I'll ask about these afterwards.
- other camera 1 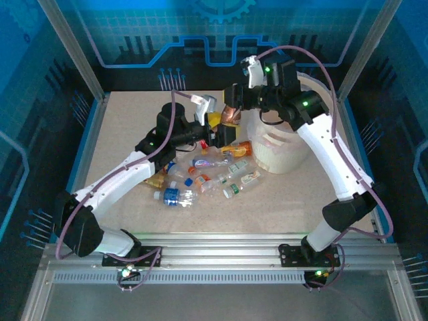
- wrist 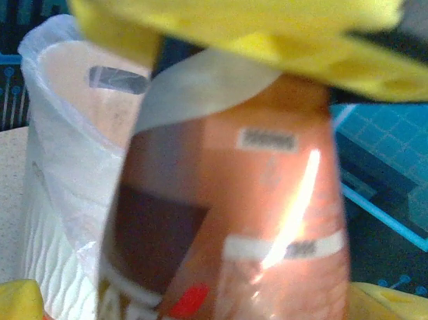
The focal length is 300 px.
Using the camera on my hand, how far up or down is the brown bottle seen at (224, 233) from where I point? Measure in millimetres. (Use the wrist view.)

41 millimeters up

